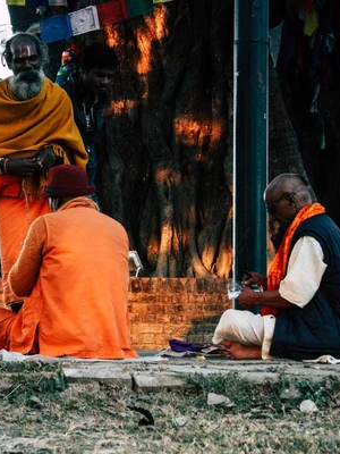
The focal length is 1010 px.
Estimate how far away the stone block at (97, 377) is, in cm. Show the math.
Edges: (63, 372), (132, 379)
Actual size ~ 31.3 cm
Size in pixels = sqrt((132 - 63)**2 + (379 - 372)**2) = 69 px
Depth = focal length * actual size / size in pixels = 1010 * 31.3 / 69 = 458.2 cm
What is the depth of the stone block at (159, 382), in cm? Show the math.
Edges: (133, 382), (186, 382)
Actual size ~ 23.6 cm
Size in pixels = 186 - 133 = 53 px
Depth = focal length * actual size / size in pixels = 1010 * 23.6 / 53 = 449.7 cm
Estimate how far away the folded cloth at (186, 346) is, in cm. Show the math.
Edges: (168, 342), (200, 350)
Actual size ~ 21.8 cm
Size in pixels = sqrt((200 - 168)**2 + (350 - 342)**2) = 33 px
Depth = focal length * actual size / size in pixels = 1010 * 21.8 / 33 = 667.2 cm
